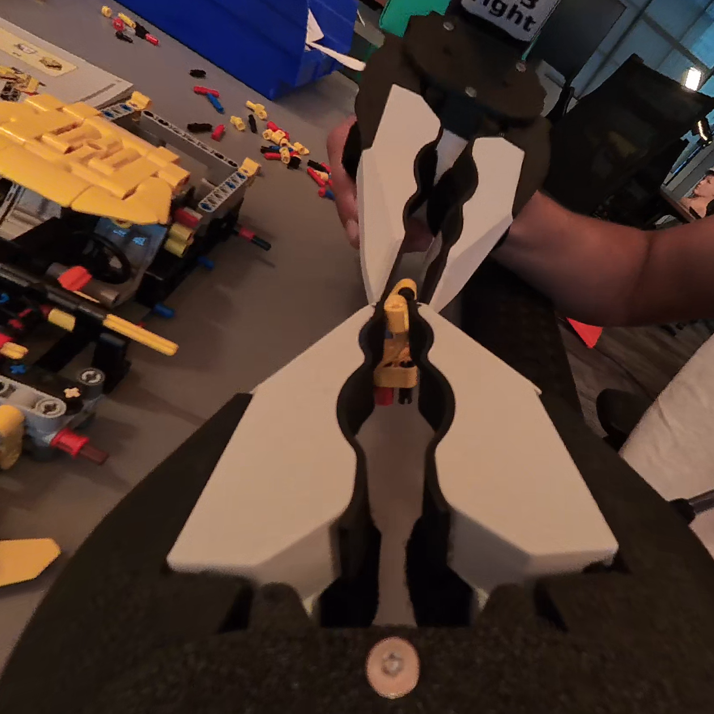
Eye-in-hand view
(1) quick check: the point at [691, 693] or the point at [170, 407] closer to cam? Tell me briefly.
Solution: It looks like the point at [691, 693] is nearer.
(2) Based on this photo, what's the distance between the point at [11, 254] and the point at [170, 407]? Tell me briefly.
Solution: I get 0.074 m.
(3) Looking at this photo, what's the depth of the point at [671, 409]? Tell me briefly.
Solution: 0.296 m, roughly.
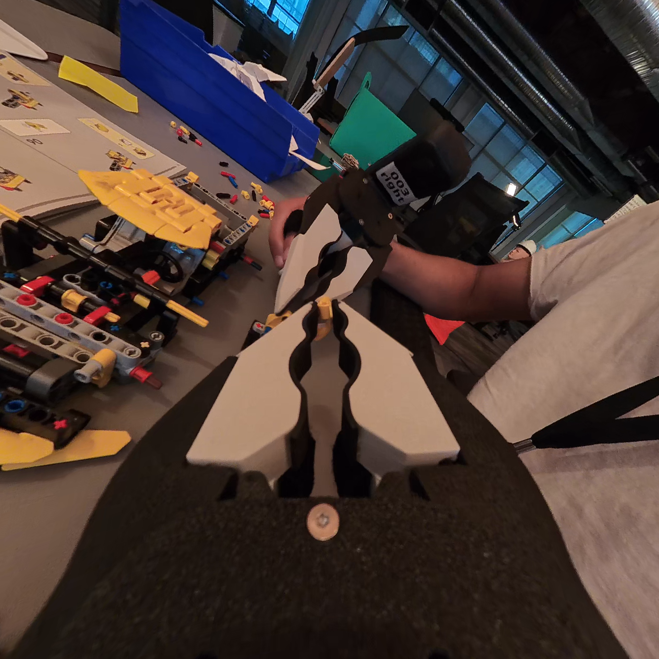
(4) quick check: the point at [569, 403] or the point at [346, 301] closer to cam? Tell me briefly.
Solution: It looks like the point at [569, 403] is nearer.
(5) Based on this photo, what's the distance between the point at [426, 8] and the point at [569, 403]? Tell me briefly.
Solution: I get 7.475 m.
(6) Looking at this photo, what's the depth of the point at [332, 371]? Tell me briefly.
Solution: 0.260 m, roughly.
